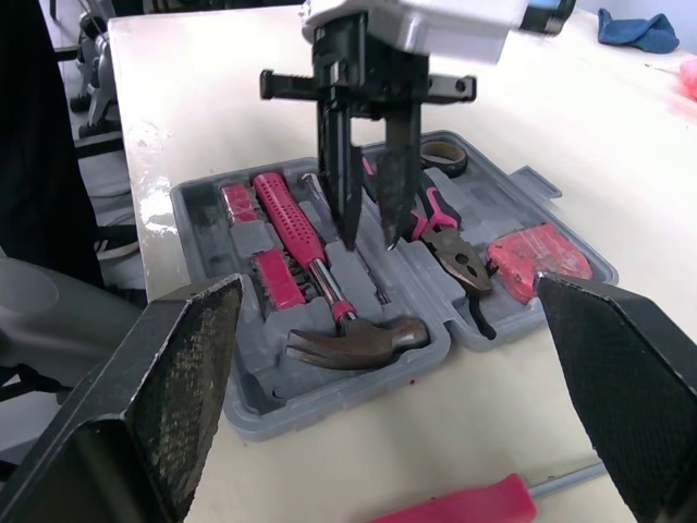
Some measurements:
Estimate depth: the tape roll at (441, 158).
35.2 centimeters
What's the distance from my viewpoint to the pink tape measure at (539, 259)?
26.9 centimeters
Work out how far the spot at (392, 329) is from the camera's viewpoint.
23.1 centimeters
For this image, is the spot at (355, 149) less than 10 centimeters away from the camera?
no
